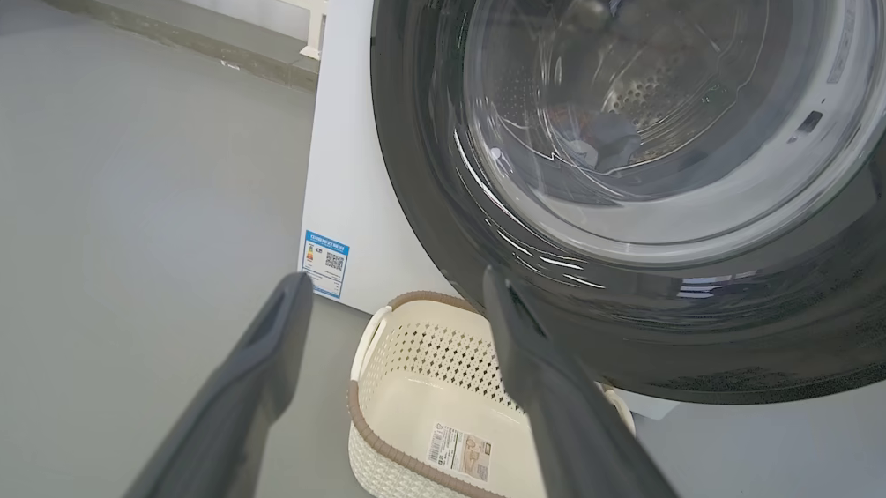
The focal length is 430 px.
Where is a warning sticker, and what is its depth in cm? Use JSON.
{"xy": [457, 450], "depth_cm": 52.3}
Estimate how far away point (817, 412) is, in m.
0.721
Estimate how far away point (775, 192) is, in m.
0.407
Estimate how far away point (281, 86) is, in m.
1.295
